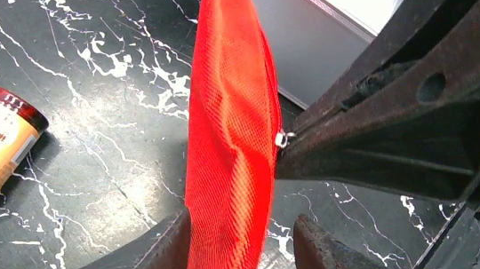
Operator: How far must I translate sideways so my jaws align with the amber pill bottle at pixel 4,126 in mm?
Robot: It's 154 mm to the left.
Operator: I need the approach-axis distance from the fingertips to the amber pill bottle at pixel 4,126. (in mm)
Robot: 85 mm more.
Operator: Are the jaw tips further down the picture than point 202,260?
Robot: No.
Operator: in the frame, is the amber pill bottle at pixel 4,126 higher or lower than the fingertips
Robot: The amber pill bottle at pixel 4,126 is higher in the frame.
